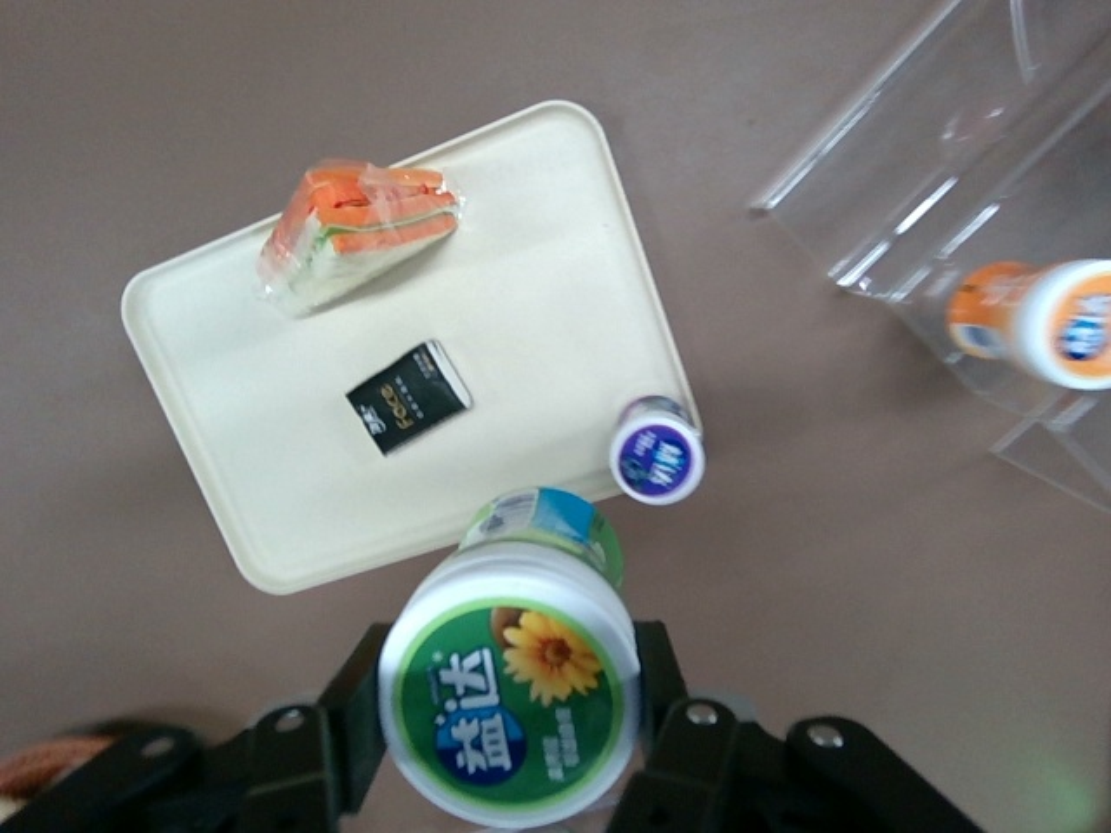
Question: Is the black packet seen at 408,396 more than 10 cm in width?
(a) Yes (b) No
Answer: (b)

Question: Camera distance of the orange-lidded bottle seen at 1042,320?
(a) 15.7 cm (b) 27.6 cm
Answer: (b)

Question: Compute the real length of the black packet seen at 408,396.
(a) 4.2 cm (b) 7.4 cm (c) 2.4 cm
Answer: (b)

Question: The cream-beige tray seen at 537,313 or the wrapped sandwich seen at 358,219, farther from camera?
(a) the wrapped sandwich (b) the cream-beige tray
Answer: (b)

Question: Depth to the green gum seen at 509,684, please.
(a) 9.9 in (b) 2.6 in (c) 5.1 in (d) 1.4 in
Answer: (c)

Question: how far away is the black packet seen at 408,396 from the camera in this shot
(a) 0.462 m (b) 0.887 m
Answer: (a)

